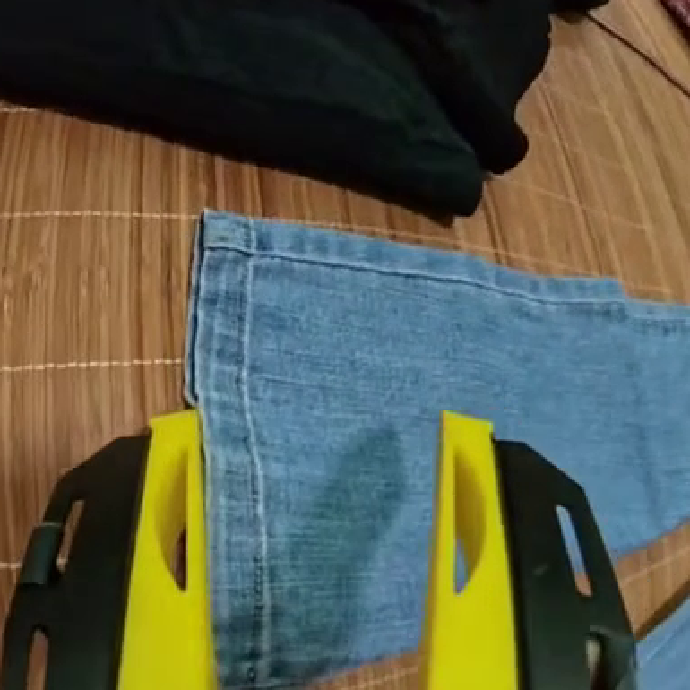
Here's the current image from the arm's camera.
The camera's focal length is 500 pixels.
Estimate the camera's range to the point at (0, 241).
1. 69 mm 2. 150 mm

2. 150 mm

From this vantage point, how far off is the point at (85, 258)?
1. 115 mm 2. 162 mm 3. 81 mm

2. 162 mm

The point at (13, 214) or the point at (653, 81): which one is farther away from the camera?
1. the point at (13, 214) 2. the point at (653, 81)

2. the point at (653, 81)

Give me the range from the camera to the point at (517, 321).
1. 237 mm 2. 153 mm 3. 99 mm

1. 237 mm

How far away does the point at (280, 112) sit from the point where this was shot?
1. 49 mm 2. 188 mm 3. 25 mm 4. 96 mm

2. 188 mm

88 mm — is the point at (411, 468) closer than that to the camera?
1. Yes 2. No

2. No

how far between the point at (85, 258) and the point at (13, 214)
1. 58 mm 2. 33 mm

2. 33 mm

